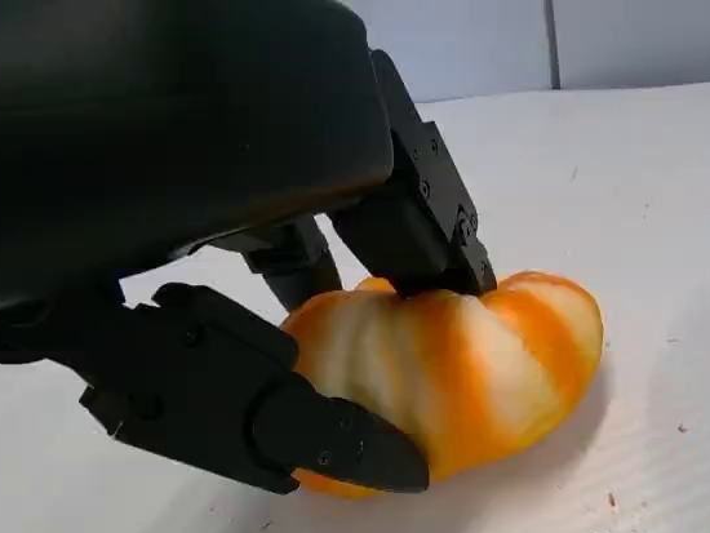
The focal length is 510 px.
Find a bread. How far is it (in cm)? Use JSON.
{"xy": [486, 373], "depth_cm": 13.4}
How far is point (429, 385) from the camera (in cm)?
13.4
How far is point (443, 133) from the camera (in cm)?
44.1
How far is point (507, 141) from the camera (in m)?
0.388
